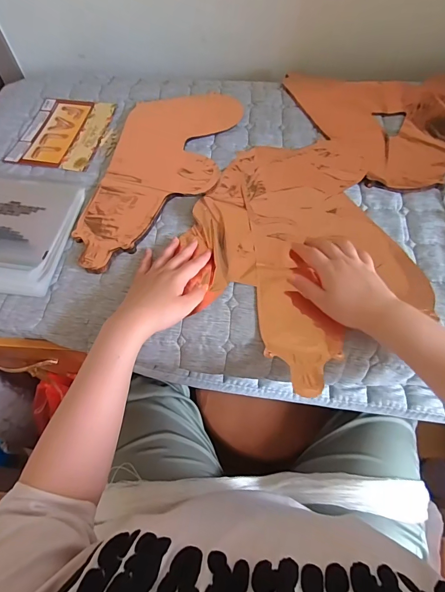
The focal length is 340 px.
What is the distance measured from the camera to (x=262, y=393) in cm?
61.6

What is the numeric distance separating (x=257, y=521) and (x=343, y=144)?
1.938ft

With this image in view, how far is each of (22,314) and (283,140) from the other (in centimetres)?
53.1

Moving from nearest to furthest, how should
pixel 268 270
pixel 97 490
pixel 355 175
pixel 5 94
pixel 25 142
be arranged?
pixel 97 490 → pixel 268 270 → pixel 355 175 → pixel 25 142 → pixel 5 94

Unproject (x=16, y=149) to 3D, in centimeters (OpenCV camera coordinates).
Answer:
(-39.7, -28.5, 63.4)

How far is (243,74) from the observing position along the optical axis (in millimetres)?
826

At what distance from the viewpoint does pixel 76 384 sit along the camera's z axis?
409 millimetres

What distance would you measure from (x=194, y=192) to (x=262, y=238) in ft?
0.49

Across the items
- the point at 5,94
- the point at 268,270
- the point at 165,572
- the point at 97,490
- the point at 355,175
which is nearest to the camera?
the point at 165,572

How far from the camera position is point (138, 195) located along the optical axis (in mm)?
573

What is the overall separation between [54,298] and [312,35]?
80.2 centimetres

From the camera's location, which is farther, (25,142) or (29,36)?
(29,36)

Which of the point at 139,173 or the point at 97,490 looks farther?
the point at 139,173

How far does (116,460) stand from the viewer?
0.57 meters

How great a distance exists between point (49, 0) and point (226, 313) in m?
0.84

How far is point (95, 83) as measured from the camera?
2.389 feet

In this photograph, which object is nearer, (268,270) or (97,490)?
(97,490)

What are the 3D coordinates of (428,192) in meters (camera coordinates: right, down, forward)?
(0.334, -0.170, 0.557)

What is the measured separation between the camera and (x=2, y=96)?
0.71 meters

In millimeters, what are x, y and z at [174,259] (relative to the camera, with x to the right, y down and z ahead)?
(-71, -55, 496)

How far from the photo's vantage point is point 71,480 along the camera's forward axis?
38.6 cm

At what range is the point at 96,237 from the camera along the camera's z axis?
530 millimetres

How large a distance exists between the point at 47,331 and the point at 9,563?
0.26 metres
